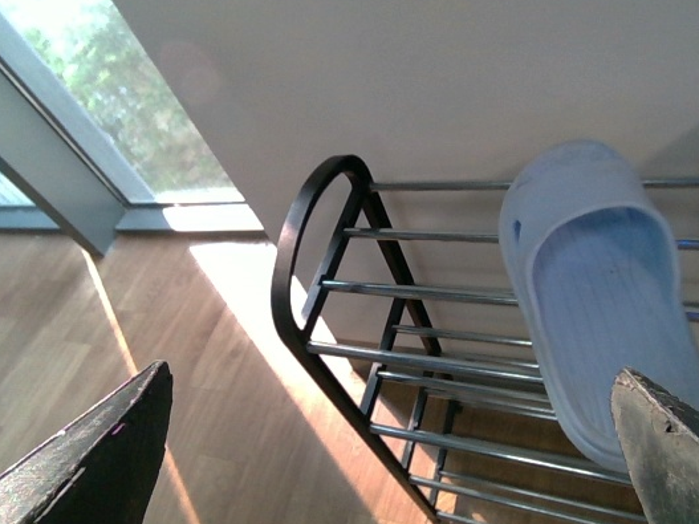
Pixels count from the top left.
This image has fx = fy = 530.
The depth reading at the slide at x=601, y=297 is 319 millimeters.
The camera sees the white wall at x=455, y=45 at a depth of 369 millimeters.
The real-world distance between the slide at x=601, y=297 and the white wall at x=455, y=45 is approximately 197 millimeters.
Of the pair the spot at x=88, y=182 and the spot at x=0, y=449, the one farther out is the spot at x=88, y=182.
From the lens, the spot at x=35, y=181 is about 1302 millimeters away.
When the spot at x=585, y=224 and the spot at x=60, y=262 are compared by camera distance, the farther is the spot at x=60, y=262.
